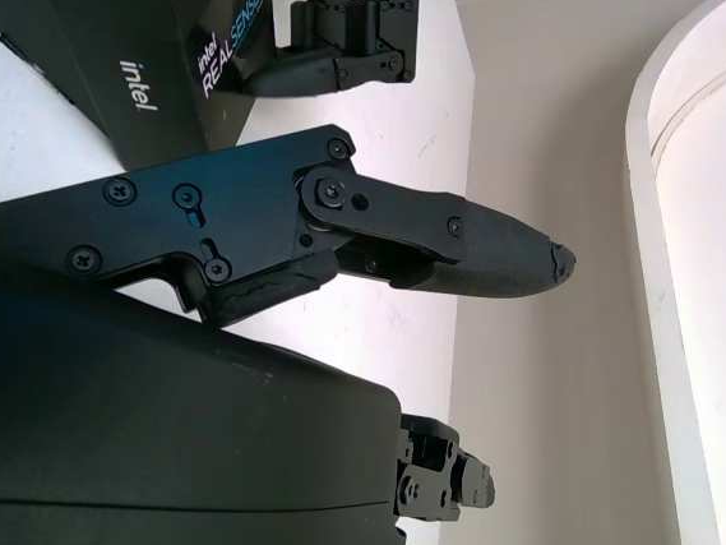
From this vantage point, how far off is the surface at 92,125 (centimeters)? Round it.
roughly 19cm
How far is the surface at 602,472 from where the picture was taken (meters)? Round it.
roughly 0.60m
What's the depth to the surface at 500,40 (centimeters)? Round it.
roughly 99cm
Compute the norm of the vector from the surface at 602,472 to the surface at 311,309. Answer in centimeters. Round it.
roughly 47cm
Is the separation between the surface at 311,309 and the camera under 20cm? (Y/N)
N
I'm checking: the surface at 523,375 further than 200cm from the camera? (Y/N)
N
